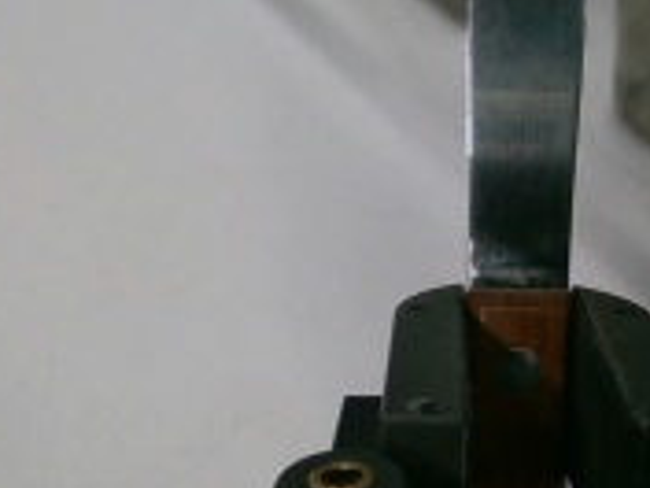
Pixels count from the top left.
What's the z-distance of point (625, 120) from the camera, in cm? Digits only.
18.4

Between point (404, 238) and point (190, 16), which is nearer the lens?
point (404, 238)

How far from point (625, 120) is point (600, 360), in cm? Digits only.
12.3

